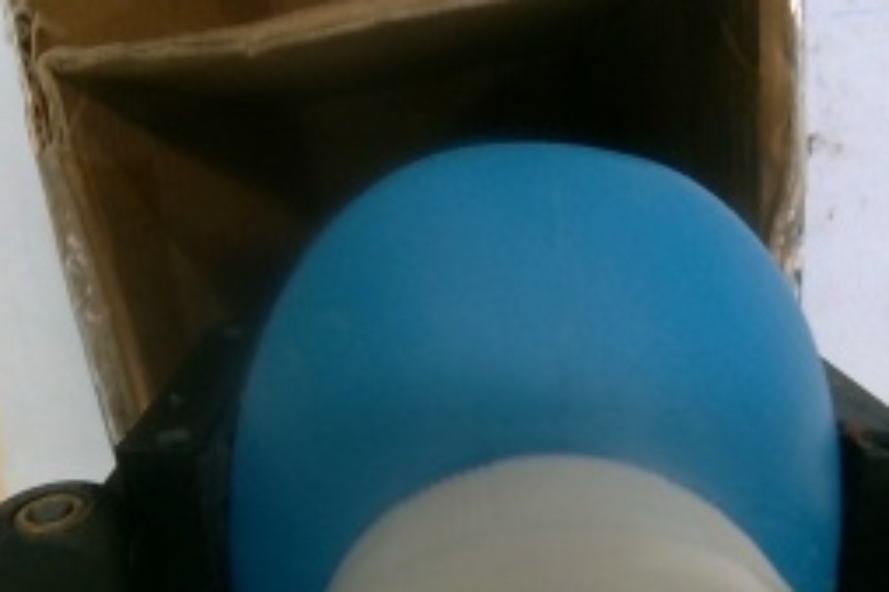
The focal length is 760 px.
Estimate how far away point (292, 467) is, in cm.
7.3
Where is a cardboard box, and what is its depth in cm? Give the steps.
Pixel: (278, 40)
Edge pixels: (44, 166), (793, 5)
Size in the image = √((793 − 44)² + (166 − 5)²) = 766 px
True size ≈ 10.0 cm
Distance from the camera = focal length × true size / size in the image = 760 × 10.0 / 766 = 9.9 cm
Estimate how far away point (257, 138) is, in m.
0.200
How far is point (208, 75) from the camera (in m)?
0.121
